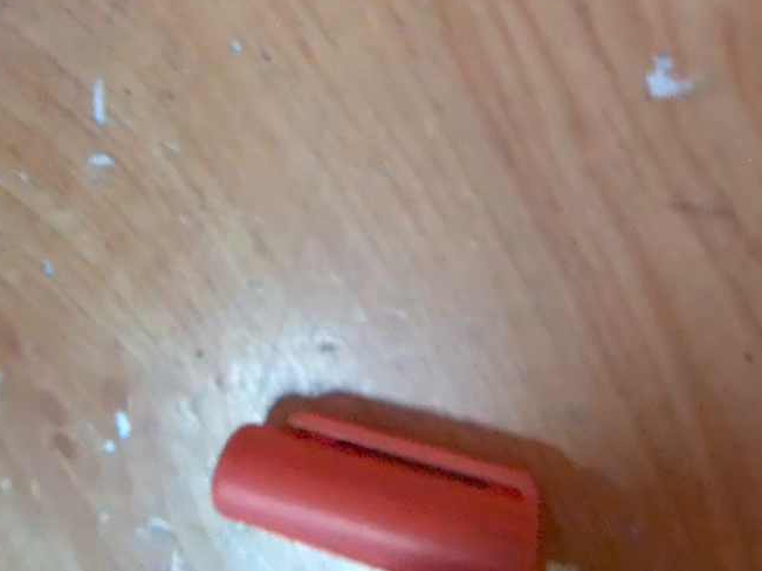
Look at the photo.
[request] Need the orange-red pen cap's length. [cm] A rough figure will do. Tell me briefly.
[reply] I make the orange-red pen cap about 4 centimetres.
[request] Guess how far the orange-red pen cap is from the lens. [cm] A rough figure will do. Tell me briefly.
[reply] Estimated at 9 centimetres.
